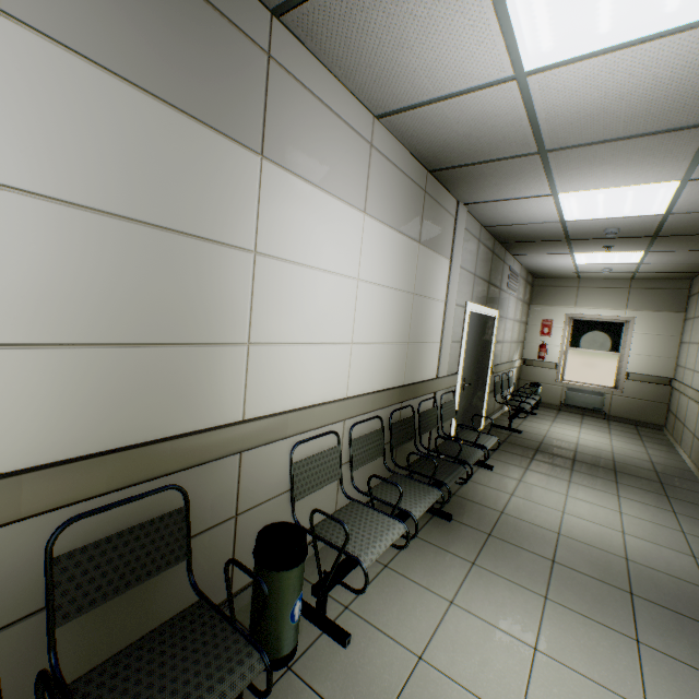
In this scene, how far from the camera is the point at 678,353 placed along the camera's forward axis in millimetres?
7465

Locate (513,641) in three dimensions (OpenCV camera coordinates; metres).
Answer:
(0.97, 1.73, 2.07)

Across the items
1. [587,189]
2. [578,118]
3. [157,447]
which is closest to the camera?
[157,447]

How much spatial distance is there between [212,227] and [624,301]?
9.49 meters

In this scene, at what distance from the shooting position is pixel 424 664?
1876mm

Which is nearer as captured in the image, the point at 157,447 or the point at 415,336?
the point at 157,447

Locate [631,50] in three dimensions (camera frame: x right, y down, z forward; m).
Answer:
(1.44, -1.52, 1.78)

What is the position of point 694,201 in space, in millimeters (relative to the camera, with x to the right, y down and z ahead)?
(3447, -1480, 3496)

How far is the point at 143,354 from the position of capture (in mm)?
1493

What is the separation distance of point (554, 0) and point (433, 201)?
2.06 meters

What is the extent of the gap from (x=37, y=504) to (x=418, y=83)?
2833 mm

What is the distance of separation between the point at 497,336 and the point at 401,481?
4620mm

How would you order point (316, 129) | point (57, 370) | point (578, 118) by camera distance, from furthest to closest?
point (578, 118)
point (316, 129)
point (57, 370)

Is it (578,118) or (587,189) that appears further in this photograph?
(587,189)

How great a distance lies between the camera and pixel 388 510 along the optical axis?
3.37 meters

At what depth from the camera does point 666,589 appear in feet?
8.68

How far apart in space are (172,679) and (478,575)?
2.16 meters

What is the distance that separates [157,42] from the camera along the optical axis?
54.5 inches

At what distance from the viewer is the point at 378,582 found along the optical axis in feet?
7.97

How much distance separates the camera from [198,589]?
164cm

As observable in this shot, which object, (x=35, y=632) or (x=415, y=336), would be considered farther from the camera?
(x=415, y=336)

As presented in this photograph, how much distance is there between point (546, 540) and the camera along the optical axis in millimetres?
3135

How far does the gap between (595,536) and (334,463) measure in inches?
104
